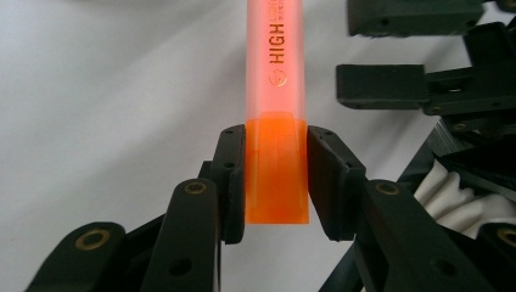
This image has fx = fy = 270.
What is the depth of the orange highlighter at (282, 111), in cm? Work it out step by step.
Physical size ≈ 2.1 cm
Edges: (245, 112), (304, 111)
Apparent size = √((304 − 245)² + (112 − 111)²) = 59 px
Distance from the camera = focal length × physical size ÷ apparent size = 270 × 2.1 ÷ 59 = 9.6 cm
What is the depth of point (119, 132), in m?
0.133
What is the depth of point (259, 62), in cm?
9.6
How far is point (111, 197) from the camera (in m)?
0.128
